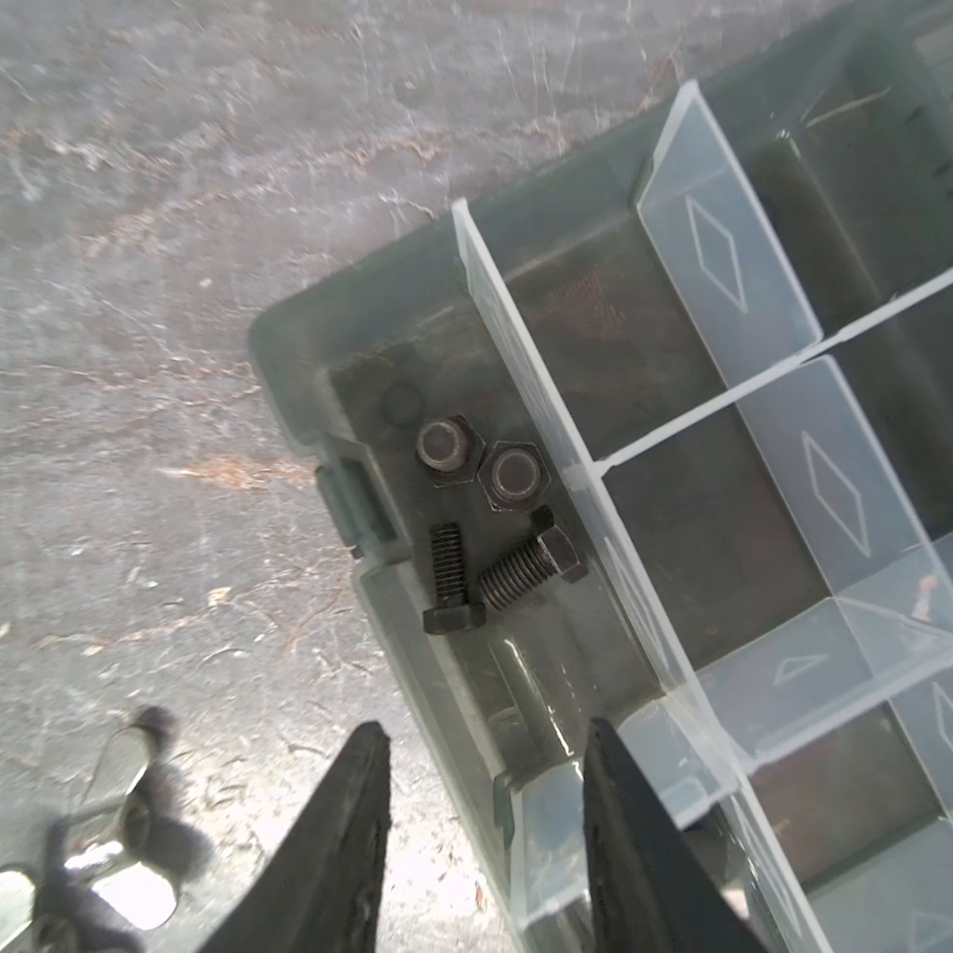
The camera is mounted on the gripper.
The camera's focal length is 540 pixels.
In this picture, how far from the camera is the black screw @ (453, 613)? (in centimetres)
Answer: 16.4 cm.
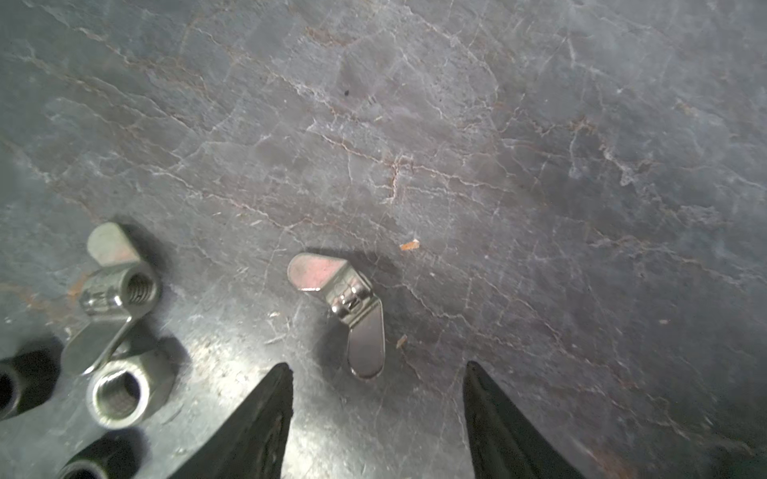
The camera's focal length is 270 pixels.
In this picture, how far from the camera is the black hex nut @ (105, 460)? (in centimetres)
Answer: 10.2 cm.
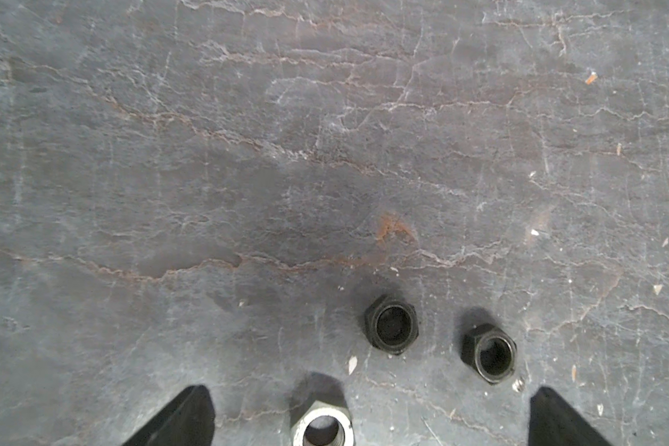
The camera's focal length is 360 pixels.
In this picture, how far from the camera is the black hexagonal nut @ (389, 319)? (in centimetres)
Answer: 15.6 cm.
